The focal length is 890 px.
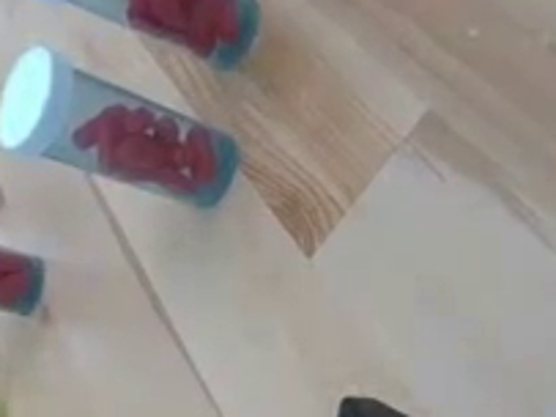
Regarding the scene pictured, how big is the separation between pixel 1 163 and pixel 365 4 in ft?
0.61

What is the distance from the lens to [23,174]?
33.2 cm

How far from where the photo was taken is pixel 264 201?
0.753 feet

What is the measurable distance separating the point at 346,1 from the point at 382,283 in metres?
0.07

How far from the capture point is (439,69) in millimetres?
202

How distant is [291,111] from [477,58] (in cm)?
5.1

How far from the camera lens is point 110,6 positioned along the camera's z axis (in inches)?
8.76

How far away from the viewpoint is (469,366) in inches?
6.93

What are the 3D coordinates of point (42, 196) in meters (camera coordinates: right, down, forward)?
(-0.086, -0.005, 0.316)

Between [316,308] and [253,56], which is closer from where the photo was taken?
[316,308]

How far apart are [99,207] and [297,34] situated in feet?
0.29

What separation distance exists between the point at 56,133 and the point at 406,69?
7.8cm

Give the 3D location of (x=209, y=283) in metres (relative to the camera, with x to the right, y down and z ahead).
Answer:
(-0.019, 0.020, 0.236)

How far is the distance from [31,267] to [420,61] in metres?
0.16

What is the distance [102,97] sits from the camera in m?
0.21

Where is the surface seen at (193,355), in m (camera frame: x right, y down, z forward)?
(-0.023, 0.039, 0.234)

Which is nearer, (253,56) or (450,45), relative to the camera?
(450,45)

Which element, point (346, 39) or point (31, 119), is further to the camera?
point (346, 39)

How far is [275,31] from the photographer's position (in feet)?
0.80

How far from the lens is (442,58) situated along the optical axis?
20.2cm

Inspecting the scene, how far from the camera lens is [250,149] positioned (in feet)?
0.78
